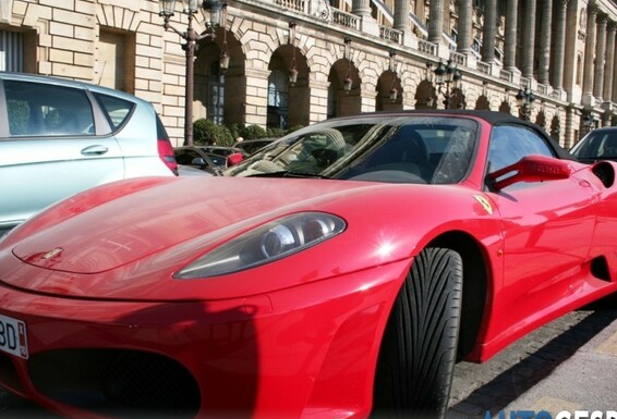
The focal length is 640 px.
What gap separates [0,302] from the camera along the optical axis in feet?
6.63

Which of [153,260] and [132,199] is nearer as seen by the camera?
[153,260]

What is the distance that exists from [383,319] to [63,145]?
3.65 metres

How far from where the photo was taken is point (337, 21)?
98.8ft

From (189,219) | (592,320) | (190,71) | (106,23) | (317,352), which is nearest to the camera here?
(317,352)

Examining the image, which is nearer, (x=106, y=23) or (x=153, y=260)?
(x=153, y=260)

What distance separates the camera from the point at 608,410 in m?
2.33

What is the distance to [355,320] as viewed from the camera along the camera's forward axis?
184 centimetres

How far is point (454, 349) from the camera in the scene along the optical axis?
2159 millimetres

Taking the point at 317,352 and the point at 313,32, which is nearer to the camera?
the point at 317,352

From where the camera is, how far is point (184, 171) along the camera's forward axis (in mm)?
7532

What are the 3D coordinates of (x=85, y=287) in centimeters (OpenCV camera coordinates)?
(-67, 24, 193)

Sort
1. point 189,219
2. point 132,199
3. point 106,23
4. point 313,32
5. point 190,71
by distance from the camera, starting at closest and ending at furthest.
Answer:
point 189,219, point 132,199, point 190,71, point 106,23, point 313,32

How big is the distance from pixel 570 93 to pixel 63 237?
203ft

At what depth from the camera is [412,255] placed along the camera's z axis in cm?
205

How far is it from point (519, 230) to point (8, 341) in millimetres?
1968

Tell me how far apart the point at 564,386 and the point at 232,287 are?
1523 millimetres

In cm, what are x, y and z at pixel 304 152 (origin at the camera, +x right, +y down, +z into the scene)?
(-2, -29, 328)

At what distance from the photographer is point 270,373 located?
1.71 m

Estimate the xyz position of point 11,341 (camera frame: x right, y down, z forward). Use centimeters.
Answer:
(-91, 40, 196)

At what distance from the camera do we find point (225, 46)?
76.8ft

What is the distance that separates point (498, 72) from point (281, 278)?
4626cm

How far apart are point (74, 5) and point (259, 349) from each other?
18392 millimetres
